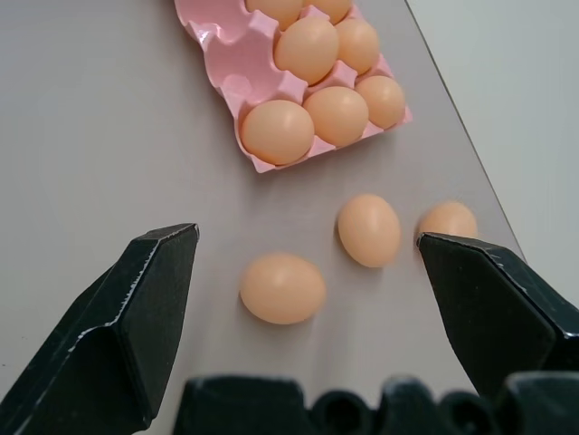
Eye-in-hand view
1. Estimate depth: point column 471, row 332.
I'd say 7.7 cm.
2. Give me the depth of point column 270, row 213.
Looks like 22.8 cm.
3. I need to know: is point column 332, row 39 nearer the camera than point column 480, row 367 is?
No
